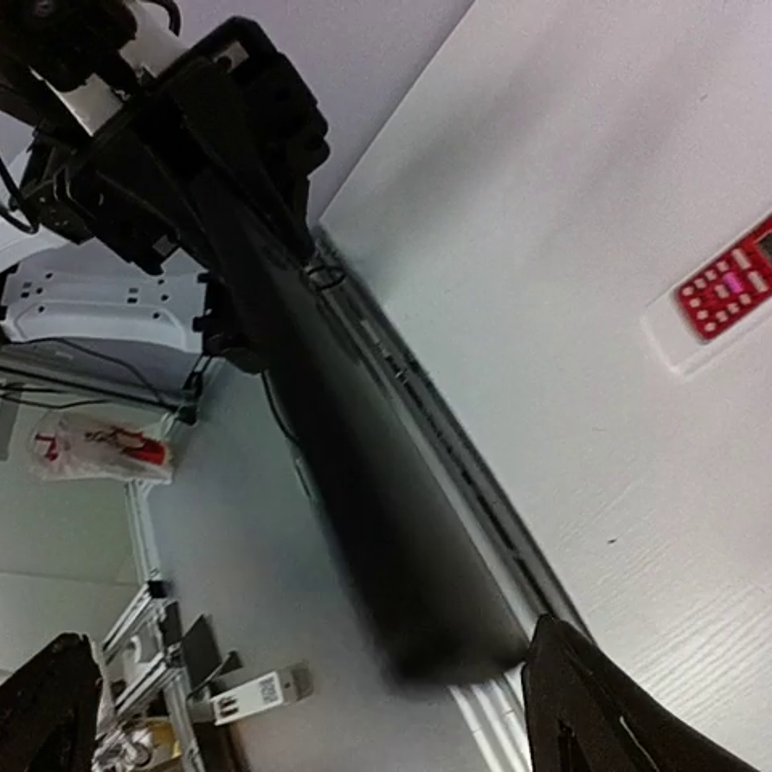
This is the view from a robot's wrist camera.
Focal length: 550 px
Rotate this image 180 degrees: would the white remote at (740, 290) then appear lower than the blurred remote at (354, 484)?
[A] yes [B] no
[A] yes
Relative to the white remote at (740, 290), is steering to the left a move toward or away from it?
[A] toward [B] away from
[B] away from
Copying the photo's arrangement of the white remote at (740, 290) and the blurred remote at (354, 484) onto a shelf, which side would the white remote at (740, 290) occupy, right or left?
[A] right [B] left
[A] right
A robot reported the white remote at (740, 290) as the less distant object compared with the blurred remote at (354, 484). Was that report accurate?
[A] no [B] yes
[A] no
